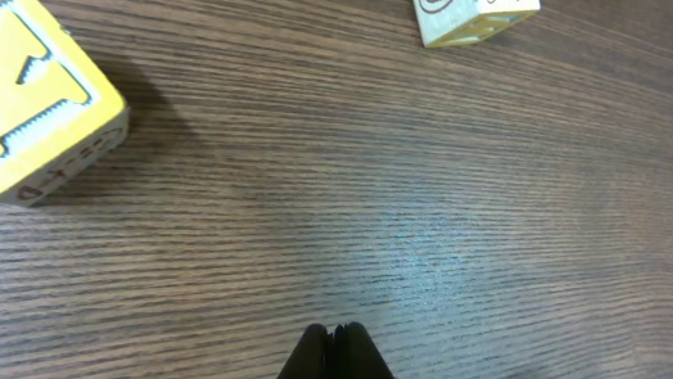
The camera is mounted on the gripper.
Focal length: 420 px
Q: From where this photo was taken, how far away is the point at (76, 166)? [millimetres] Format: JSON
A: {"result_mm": 95}
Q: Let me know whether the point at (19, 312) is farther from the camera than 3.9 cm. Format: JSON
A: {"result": true}
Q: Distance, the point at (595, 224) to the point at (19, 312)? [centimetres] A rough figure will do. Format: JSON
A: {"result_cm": 22}
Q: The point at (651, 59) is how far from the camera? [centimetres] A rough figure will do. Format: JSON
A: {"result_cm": 23}
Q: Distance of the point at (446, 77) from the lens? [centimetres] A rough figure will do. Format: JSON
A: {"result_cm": 16}
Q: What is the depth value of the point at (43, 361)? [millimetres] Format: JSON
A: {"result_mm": 97}
